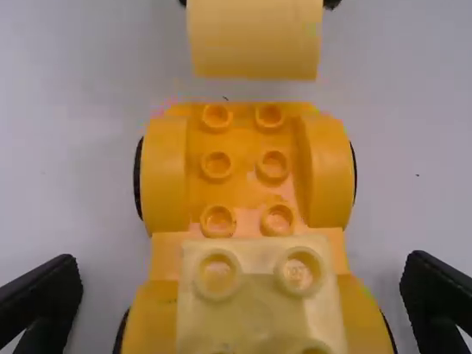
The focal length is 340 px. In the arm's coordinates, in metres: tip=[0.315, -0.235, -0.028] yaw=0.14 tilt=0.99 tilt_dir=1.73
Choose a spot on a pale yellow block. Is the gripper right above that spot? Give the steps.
Pale yellow block: at (260, 306)
Going straight down, the gripper lands at: (242, 272)
Offset right in the image ≈ 0.004 m
Offset up in the image ≈ -0.013 m
Image right, in the arm's axes = (cos(yaw), sin(yaw)) = (cos(0.14), sin(0.14)) = (0.990, 0.140)
Image up, in the arm's axes = (-sin(yaw), cos(yaw)) = (-0.140, 0.990)
Move = offset right · image right + offset up · image up = 0.004 · (0.990, 0.140) + (-0.013) · (-0.140, 0.990) = (0.006, -0.012) m
New position = tip + move = (0.315, -0.235) + (0.006, -0.012) = (0.321, -0.247) m
Length of the move = √(0.006² + (-0.012)²) = 0.013 m
Lined up (within 0.02 m)? 0.013 < 0.02, so yes
